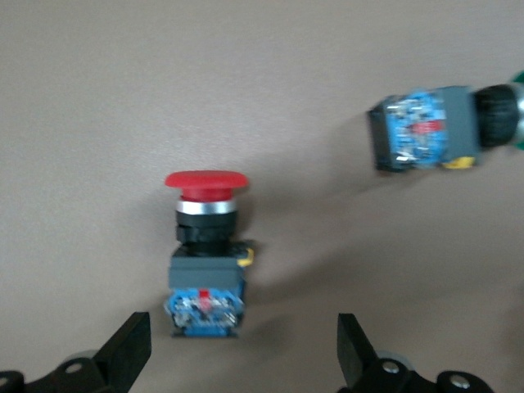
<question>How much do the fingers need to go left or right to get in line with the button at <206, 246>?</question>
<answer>That's 1.7 centimetres to the left.</answer>
